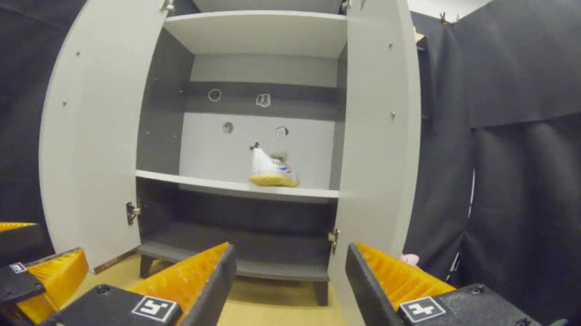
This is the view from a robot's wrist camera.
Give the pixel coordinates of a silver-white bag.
not in view
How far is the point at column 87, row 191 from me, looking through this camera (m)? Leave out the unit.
0.318
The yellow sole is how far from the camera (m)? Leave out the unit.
0.456
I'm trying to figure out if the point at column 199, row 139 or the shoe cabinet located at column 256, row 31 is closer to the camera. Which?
shoe cabinet located at column 256, row 31
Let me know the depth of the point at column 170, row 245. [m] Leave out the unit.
0.510
